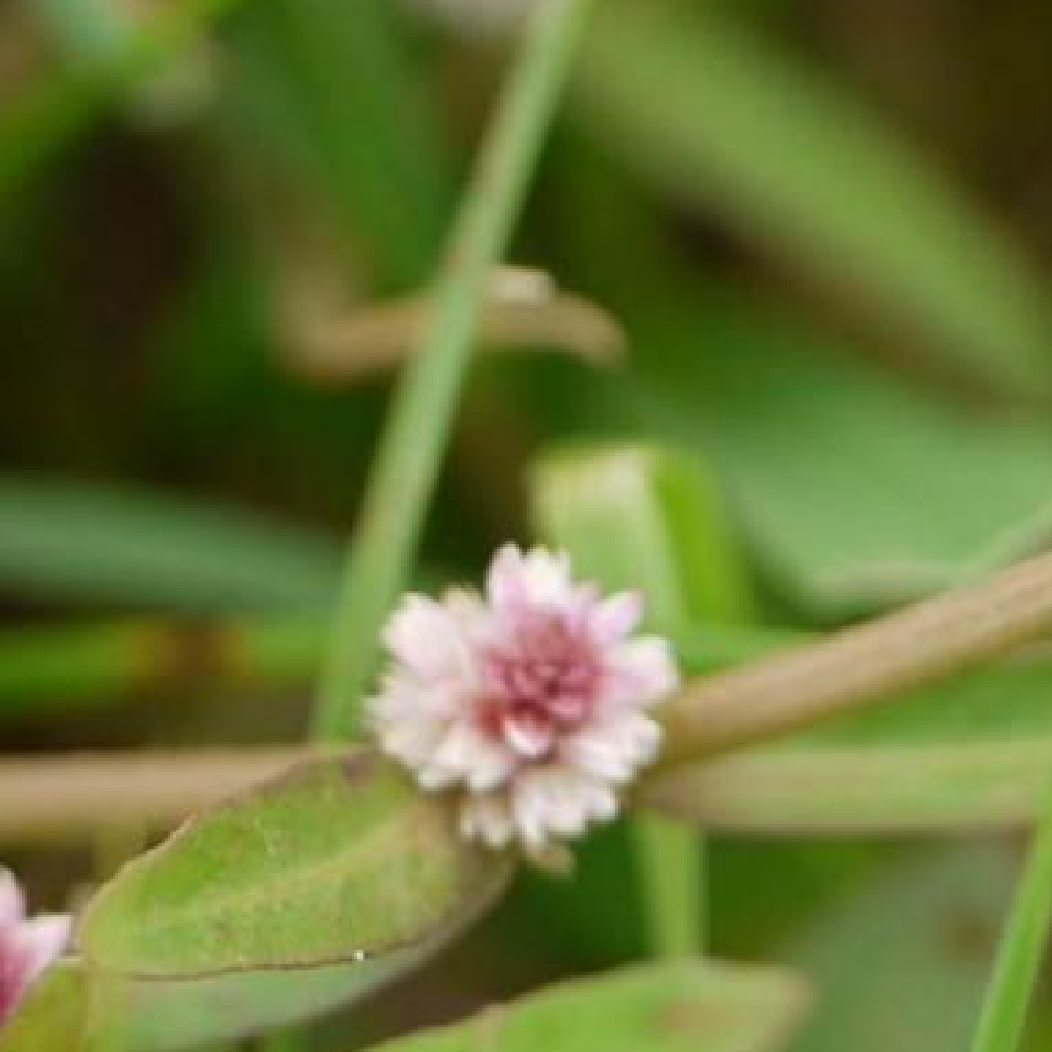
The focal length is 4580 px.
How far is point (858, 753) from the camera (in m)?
0.17
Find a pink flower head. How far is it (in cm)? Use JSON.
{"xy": [523, 699], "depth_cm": 16.3}
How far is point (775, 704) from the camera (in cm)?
16.5
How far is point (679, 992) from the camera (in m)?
0.16
